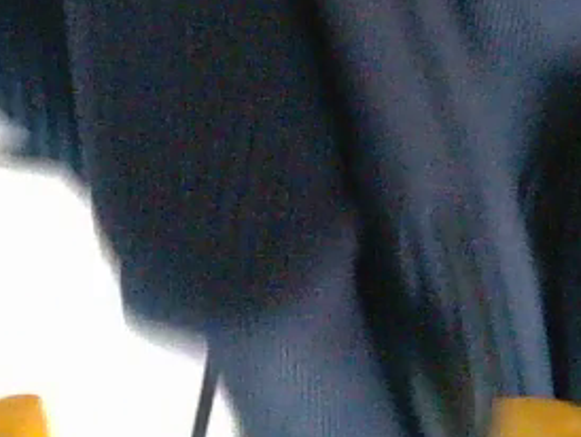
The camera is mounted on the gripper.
[request] the depth at the surface at (13, 295)?
[reply] 0.162 m
[request] the depth at the surface at (522, 404)?
[reply] 0.090 m
[request] the depth at the surface at (51, 274)?
[reply] 0.165 m
[request] the depth at the surface at (28, 353)?
[reply] 0.166 m
[request] the depth at the surface at (73, 361)?
[reply] 0.171 m
[request] the depth at the surface at (81, 281)?
[reply] 0.169 m
[request] Along the viewing direction, how far away is the surface at (37, 355)?
[reply] 0.167 m
